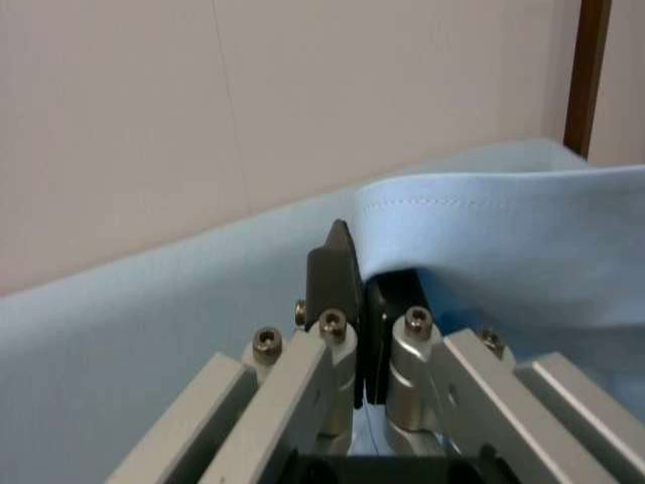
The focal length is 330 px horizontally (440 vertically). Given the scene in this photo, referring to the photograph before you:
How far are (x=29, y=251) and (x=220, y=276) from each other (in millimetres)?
319

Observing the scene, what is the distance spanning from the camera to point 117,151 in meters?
0.537

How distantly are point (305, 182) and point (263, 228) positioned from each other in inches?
4.20

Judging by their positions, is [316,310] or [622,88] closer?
[316,310]

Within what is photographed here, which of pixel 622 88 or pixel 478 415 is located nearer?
pixel 478 415

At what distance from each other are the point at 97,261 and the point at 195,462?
24.54 inches

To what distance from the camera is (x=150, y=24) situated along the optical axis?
50.0cm

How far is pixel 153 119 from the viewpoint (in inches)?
21.16

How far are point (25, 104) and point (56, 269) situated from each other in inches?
7.92

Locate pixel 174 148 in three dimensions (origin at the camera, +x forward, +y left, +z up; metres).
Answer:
(0.558, 0.249, 0.122)

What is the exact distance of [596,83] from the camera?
2.274ft

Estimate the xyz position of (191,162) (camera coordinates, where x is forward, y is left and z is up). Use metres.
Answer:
(0.571, 0.224, 0.106)

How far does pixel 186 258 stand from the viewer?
0.560m

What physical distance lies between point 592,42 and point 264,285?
75.7 cm

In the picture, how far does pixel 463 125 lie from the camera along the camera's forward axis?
0.684m

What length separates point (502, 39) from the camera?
66.0cm

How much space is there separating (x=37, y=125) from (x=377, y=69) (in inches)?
22.09

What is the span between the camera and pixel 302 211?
24.56 inches

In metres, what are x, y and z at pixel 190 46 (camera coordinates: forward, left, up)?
(0.522, 0.207, 0.237)

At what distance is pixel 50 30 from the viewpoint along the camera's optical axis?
1.531 feet

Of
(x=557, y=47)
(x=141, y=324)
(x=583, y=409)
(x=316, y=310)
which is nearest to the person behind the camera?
(x=583, y=409)

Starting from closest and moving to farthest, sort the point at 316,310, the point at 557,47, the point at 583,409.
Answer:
1. the point at 583,409
2. the point at 316,310
3. the point at 557,47

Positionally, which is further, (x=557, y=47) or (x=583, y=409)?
(x=557, y=47)
